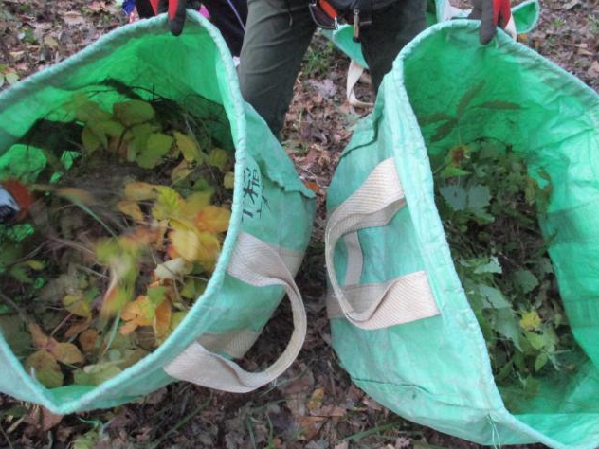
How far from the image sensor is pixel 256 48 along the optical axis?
122 centimetres

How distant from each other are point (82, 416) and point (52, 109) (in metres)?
0.75

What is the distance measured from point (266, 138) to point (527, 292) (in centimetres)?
77

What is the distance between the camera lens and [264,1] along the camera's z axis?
3.93 ft

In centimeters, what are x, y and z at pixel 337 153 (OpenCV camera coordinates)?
(14, -25, 167)

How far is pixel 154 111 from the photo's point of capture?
1140 mm

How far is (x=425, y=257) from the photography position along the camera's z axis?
0.77m

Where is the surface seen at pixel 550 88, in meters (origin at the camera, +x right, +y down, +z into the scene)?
(0.55, -0.30, 1.04)

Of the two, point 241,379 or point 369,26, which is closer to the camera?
point 241,379

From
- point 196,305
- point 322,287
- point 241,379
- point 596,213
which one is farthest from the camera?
point 322,287

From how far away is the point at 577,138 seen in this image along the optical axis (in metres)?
1.10

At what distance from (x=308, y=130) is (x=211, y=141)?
1.84 feet

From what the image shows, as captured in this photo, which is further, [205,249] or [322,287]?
[322,287]

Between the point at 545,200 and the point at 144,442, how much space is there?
117cm

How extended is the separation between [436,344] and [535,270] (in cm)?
55

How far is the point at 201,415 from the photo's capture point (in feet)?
3.99

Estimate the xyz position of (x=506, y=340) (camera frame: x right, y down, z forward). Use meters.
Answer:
(0.49, 0.27, 1.10)

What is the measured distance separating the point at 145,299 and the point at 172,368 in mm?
170

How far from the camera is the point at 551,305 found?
4.04ft

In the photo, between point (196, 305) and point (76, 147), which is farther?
point (76, 147)

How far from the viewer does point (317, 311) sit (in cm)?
137

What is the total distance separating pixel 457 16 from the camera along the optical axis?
5.56ft

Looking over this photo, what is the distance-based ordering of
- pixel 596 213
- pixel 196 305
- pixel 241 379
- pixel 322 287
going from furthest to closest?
pixel 322 287 → pixel 596 213 → pixel 241 379 → pixel 196 305
